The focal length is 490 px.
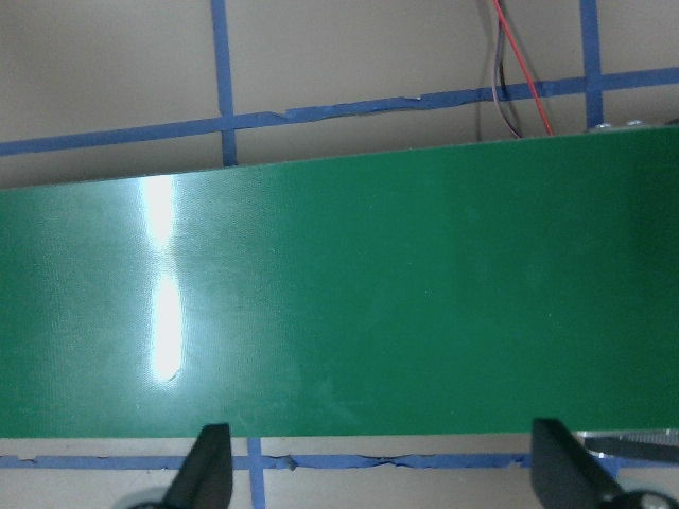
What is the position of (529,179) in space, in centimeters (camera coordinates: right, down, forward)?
(9.3, -3.7, 24.6)

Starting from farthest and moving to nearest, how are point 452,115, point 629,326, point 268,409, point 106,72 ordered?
point 106,72 > point 452,115 > point 268,409 > point 629,326

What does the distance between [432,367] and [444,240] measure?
0.07m

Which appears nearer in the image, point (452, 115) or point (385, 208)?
point (385, 208)

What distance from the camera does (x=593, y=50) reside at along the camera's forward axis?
30.2 cm

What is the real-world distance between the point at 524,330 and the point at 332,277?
0.10 m

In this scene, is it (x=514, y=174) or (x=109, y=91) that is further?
(x=109, y=91)

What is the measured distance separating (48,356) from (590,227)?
31.0cm

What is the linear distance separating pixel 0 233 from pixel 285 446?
0.23 metres

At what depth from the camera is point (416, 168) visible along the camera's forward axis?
254 mm

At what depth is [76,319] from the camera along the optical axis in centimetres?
28.6

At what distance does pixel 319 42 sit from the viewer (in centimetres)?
32.5

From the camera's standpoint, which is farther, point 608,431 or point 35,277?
point 35,277

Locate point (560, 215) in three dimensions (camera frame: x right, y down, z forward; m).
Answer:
(0.108, -0.019, 0.245)

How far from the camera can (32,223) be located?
0.29m

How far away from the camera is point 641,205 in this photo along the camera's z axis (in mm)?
239

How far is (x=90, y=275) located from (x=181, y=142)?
11.2 centimetres

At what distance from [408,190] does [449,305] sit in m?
0.06

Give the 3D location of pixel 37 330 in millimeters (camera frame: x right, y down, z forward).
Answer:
(-181, 45, 290)

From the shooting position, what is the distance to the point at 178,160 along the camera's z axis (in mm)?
342

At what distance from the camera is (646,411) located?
0.24m

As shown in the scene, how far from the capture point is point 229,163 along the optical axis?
0.34m

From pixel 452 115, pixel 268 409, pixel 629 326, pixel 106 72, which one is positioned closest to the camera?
pixel 629 326
